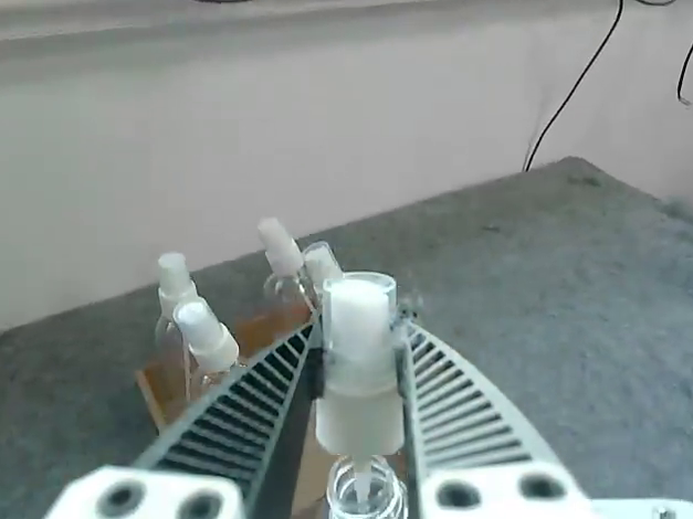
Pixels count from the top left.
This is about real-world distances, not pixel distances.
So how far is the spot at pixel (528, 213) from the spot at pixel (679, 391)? 280 mm
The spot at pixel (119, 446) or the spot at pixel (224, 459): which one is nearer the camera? the spot at pixel (224, 459)
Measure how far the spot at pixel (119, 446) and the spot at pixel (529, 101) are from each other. 619 mm
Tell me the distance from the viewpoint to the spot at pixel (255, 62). 447 mm
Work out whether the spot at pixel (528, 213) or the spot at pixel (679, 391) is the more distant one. the spot at pixel (528, 213)
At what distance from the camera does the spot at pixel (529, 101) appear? 670 mm
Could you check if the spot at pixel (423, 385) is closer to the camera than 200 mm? yes
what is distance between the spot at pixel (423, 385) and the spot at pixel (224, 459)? 40 mm
